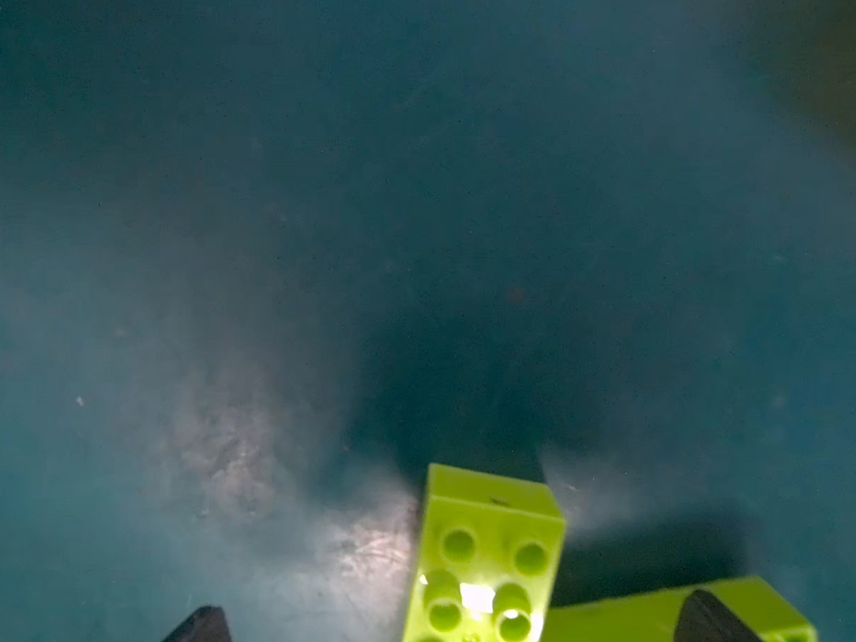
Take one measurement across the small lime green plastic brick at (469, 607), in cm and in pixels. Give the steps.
Real size ≈ 3.0 cm
Edge pixels: (411, 597), (543, 620)
Size in pixels = sqrt((543 - 411)^2 + (620 - 597)^2) = 134 px
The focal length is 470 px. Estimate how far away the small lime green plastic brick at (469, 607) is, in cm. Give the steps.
Distance from the camera = focal length * real size / size in pixels = 470 * 3.0 / 134 = 10.5 cm
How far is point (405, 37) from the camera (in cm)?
10.9
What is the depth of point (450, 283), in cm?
11.8
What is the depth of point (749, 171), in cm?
11.6
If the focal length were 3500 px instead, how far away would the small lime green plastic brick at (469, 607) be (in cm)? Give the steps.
Distance from the camera = focal length * real size / size in pixels = 3500 * 3.0 / 134 = 78.4 cm
